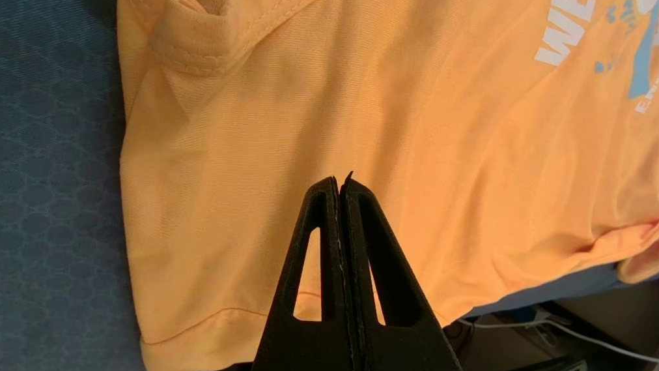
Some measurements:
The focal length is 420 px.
I'd like the distance from the camera to the spot at pixel x=140, y=266. 13.3 centimetres
Depth comparison between the spot at pixel x=473, y=175 and the spot at pixel x=77, y=360: which is farther? the spot at pixel x=473, y=175
Give me the range from the camera to the spot at pixel x=489, y=98. 18.4 centimetres
Which of the spot at pixel x=66, y=205 and the spot at pixel x=425, y=173 is at the greater distance from the camera? the spot at pixel x=425, y=173
The spot at pixel x=66, y=205 to the spot at pixel x=473, y=175, how far? 16.3 centimetres
Find the distance between the spot at pixel x=150, y=59 and the camera. 10.5 centimetres
Distance from the spot at pixel x=140, y=266 to the spot at pixel x=150, y=59? 6.7 centimetres
